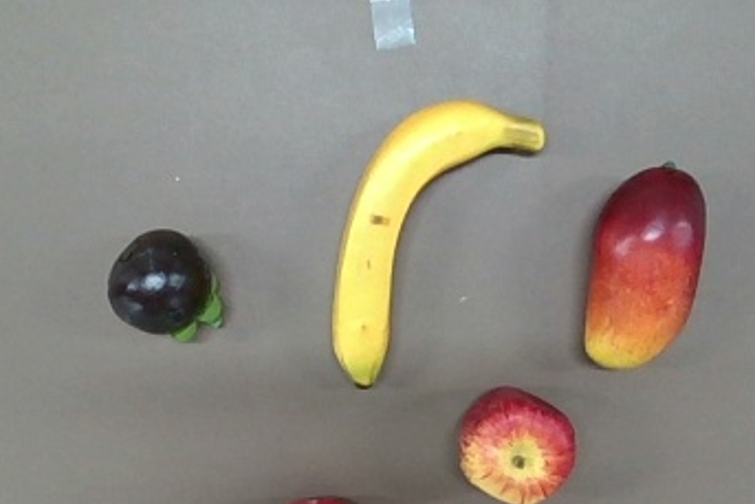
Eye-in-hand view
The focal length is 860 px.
Question: Give the depth of the apple at (x=513, y=436) relative to the camera. Measure in centimeters.
Answer: 49.4 cm

Question: Give the depth of the banana relative to the camera. Measure in centimeters.
Answer: 49.4 cm

Question: 3 cm of clearance, enough for the apple at (x=513, y=436)? True or false?
Answer: False

